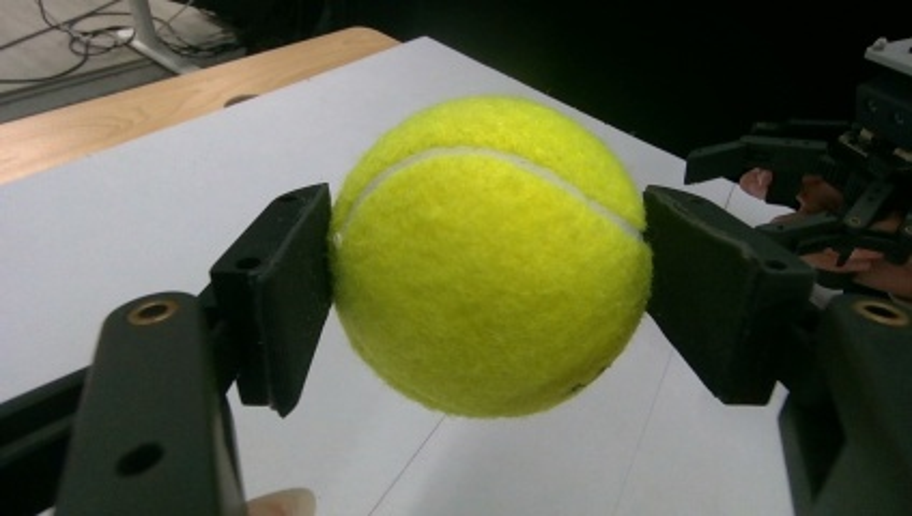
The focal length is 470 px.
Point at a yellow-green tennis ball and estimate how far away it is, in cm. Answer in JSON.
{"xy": [491, 259], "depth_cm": 7.1}
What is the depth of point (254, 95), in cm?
45.4
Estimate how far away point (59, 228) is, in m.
0.270
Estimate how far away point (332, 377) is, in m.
0.241
